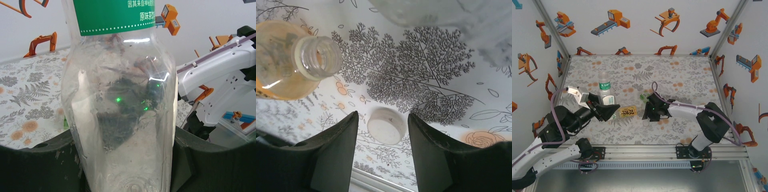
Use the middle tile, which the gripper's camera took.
Lateral shift needed to align the end effector with the amber bottle at x=280, y=76? Answer in a sentence.
Answer:
The lateral offset of the amber bottle at x=280, y=76 from the gripper fingertips is 7.5 cm to the left.
